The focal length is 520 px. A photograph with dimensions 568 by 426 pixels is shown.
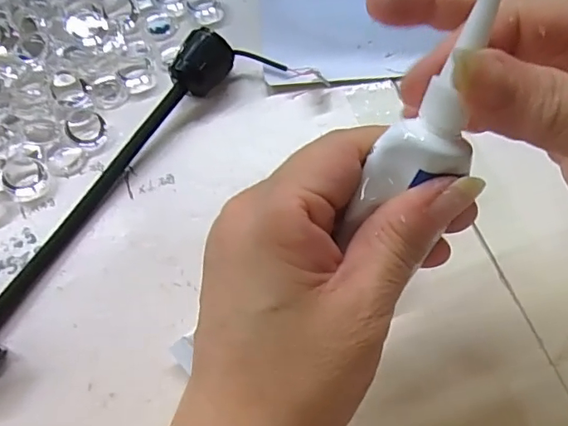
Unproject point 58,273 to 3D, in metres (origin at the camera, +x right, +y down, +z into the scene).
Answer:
(-0.111, 0.030, 0.269)

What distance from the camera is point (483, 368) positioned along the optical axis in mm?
232

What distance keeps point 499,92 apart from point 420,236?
0.150 ft

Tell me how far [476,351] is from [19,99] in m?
0.281

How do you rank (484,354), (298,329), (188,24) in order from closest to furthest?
(298,329)
(484,354)
(188,24)

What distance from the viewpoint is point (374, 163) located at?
0.159m

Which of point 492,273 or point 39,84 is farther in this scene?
point 39,84

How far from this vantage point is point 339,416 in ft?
0.480

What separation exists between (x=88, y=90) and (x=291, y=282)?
22.5 centimetres

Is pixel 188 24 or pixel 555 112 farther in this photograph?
pixel 188 24

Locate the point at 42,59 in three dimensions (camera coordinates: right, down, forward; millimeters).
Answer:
(-137, -88, 318)

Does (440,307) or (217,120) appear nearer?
(440,307)

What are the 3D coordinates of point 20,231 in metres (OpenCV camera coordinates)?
(-0.135, 0.010, 0.284)

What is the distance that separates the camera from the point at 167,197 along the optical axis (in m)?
0.284

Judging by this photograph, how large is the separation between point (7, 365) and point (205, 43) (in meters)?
0.189

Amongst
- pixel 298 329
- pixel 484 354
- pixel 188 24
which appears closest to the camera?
pixel 298 329

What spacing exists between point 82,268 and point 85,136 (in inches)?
3.01

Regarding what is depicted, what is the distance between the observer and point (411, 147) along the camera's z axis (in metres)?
0.151

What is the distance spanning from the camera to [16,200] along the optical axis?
28.9cm

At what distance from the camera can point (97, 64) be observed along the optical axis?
320 mm

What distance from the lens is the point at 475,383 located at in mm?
230

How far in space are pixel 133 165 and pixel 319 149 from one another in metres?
0.165

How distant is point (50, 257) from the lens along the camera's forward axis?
0.273 m
